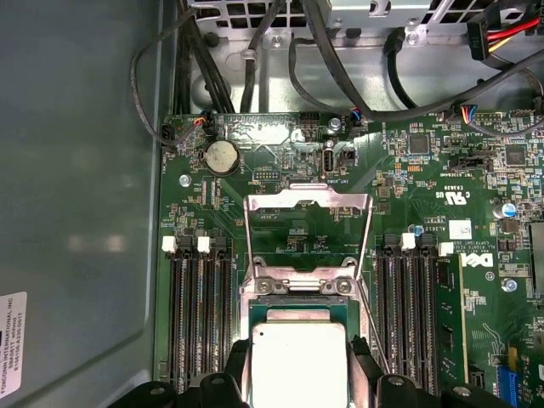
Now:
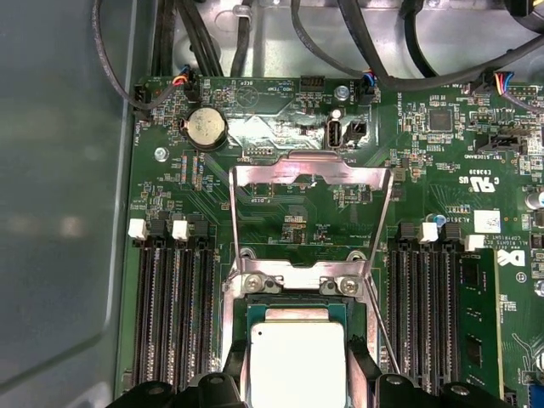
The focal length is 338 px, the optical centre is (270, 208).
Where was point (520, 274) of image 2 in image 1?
[489, 273]
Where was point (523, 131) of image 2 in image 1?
[489, 152]
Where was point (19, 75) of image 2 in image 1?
[85, 135]
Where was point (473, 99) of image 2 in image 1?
[446, 125]
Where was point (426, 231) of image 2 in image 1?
[405, 240]
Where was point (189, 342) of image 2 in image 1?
[213, 336]
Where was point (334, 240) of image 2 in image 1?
[331, 249]
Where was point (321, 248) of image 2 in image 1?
[320, 255]
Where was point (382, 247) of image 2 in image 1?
[372, 254]
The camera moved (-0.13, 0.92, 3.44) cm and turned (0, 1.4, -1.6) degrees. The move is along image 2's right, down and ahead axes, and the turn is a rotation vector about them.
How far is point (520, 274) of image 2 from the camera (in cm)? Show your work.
Match in image 1: (489, 273)
Lens distortion: small
Without the rotation = (489, 273) rotated by (0, -1.4, 1.6) degrees = (476, 278)
Shift in x = 476 − 520 = -44 px
Pixels from centre = 476 − 270 = 206 px
Depth = (focal length × move right − pixels from centre × move ahead) ÷ shift = (338 × (-0.13) − 206 × 3.44) ÷ (-44) = (-43.94 − 708.64) ÷ (-44) = -752.58 ÷ (-44) = 17.1 cm
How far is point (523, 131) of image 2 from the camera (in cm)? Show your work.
Match in image 1: (489, 152)
Lens distortion: small
Without the rotation = (489, 152) rotated by (0, -1.4, 1.6) degrees = (479, 159)
Shift in x = 479 − 523 = -44 px
Pixels from centre = 479 − 270 = 209 px
Depth = (focal length × move right − pixels from centre × move ahead) ÷ shift = (338 × (-0.13) − 209 × 3.44) ÷ (-44) = (-43.94 − 718.96) ÷ (-44) = -762.9 ÷ (-44) = 17.3 cm
